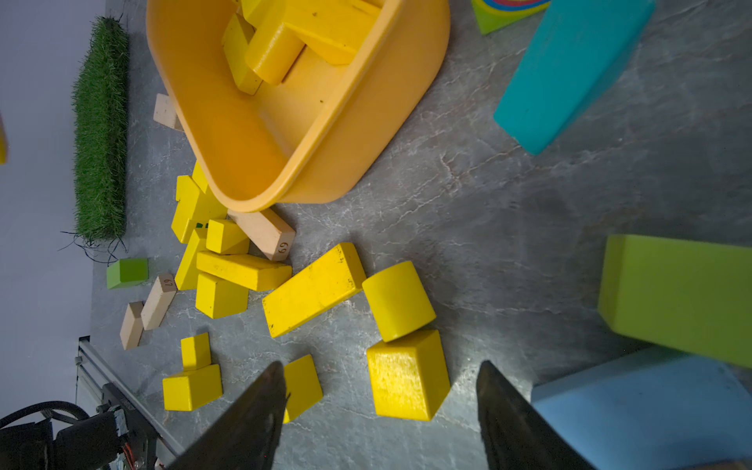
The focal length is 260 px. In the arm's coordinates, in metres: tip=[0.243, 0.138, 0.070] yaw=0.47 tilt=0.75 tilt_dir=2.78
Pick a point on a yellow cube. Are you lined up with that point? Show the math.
Yellow cube: pixel (395, 292)
Going straight down, the gripper lands at: (416, 349)
Offset right in the image ~ -0.012 m
Offset up in the image ~ 0.023 m
Image right, in the arm's axes = (cos(yaw), sin(yaw)) = (cos(0.47), sin(0.47)) = (0.892, 0.453)
Image up, in the arm's axes = (-sin(yaw), cos(yaw)) = (-0.453, 0.892)
Move = offset right * image right + offset up * image up = -0.012 * (0.892, 0.453) + 0.023 * (-0.453, 0.892) = (-0.021, 0.015) m
Goal = tip + move = (0.243, 0.138) + (-0.021, 0.015) = (0.222, 0.153) m
Length of the move = sqrt((-0.021)**2 + 0.015**2) = 0.026 m
Lined up (within 0.02 m)? 0.026 >= 0.02, so no
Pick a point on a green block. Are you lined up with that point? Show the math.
Green block: pixel (675, 299)
Going straight down, the gripper lands at: (416, 349)
Offset right in the image ~ 0.084 m
Offset up in the image ~ 0.030 m
Image right, in the arm's axes = (cos(yaw), sin(yaw)) = (cos(0.47), sin(0.47)) = (0.892, 0.453)
Image up, in the arm's axes = (-sin(yaw), cos(yaw)) = (-0.453, 0.892)
Move = offset right * image right + offset up * image up = 0.084 * (0.892, 0.453) + 0.030 * (-0.453, 0.892) = (0.061, 0.065) m
Goal = tip + move = (0.243, 0.138) + (0.061, 0.065) = (0.304, 0.203) m
Length of the move = sqrt(0.061**2 + 0.065**2) = 0.089 m
Lined up (within 0.02 m)? 0.089 >= 0.02, so no
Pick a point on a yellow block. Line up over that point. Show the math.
Yellow block: pixel (327, 282)
Going straight down, the gripper lands at: (416, 349)
Offset right in the image ~ -0.067 m
Offset up in the image ~ 0.023 m
Image right, in the arm's axes = (cos(yaw), sin(yaw)) = (cos(0.47), sin(0.47)) = (0.892, 0.453)
Image up, in the arm's axes = (-sin(yaw), cos(yaw)) = (-0.453, 0.892)
Move = offset right * image right + offset up * image up = -0.067 * (0.892, 0.453) + 0.023 * (-0.453, 0.892) = (-0.070, -0.010) m
Goal = tip + move = (0.243, 0.138) + (-0.070, -0.010) = (0.173, 0.128) m
Length of the move = sqrt((-0.070)**2 + (-0.010)**2) = 0.071 m
Already lined up (within 0.02 m)? 0.071 >= 0.02, so no
